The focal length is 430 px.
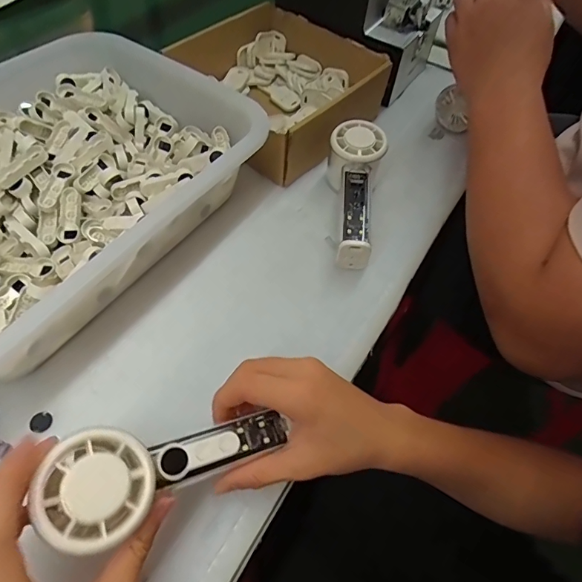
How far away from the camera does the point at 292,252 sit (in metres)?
0.419

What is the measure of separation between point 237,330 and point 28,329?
0.511 ft

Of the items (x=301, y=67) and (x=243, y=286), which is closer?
(x=243, y=286)

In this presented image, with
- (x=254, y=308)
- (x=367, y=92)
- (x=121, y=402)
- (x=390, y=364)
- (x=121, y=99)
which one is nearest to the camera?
(x=121, y=402)

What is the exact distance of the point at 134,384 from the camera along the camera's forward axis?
336 millimetres

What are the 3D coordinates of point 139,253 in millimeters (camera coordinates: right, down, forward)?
(-127, -31, 356)

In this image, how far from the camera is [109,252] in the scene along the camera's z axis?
0.336m

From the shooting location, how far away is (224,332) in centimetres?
37.0

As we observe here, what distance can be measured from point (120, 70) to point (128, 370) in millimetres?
331

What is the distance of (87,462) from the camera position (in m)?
0.216

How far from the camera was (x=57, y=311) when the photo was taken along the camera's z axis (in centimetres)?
32.0

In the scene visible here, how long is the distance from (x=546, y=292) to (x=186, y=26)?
113.8 centimetres

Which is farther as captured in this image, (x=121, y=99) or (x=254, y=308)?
(x=121, y=99)

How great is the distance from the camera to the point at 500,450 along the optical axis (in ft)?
1.086

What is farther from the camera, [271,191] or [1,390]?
[271,191]

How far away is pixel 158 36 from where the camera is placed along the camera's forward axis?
96.5 cm

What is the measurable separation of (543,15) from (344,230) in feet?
0.849

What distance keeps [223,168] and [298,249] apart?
0.343 feet

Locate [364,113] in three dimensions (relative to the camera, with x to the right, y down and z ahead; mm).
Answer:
(90, -219, 527)

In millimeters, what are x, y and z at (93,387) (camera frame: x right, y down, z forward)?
(-154, 76, 333)

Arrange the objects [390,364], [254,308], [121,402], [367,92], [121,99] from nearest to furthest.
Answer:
[121,402] → [254,308] → [121,99] → [367,92] → [390,364]

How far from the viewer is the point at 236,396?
272mm

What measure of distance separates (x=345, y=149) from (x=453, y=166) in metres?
0.179
